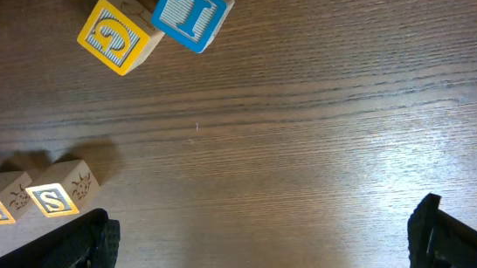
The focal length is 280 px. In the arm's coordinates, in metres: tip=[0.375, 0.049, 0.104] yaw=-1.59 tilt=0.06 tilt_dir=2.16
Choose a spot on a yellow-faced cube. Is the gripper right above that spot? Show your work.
Yellow-faced cube: at (120, 37)
Spot straight below the gripper: (258, 100)
Offset right in the picture: about -0.074 m
Offset up in the picture: about 0.048 m
Picture right, in the arm's axes = (cos(yaw), sin(yaw)) = (cos(-1.59), sin(-1.59)) = (-0.019, -1.000)
Picture up, in the arm's axes = (-sin(yaw), cos(yaw)) = (1.000, -0.019)
Move = offset right * picture right + offset up * picture up = -0.074 * (-0.019, -1.000) + 0.048 * (1.000, -0.019) = (0.049, 0.073) m
Target = tip + move = (0.375, 0.049) + (0.049, 0.073) = (0.424, 0.122) m
Distance to move = sqrt(0.049^2 + 0.073^2) = 0.088 m
Lined up (within 0.02 m)? 0.088 >= 0.02, so no
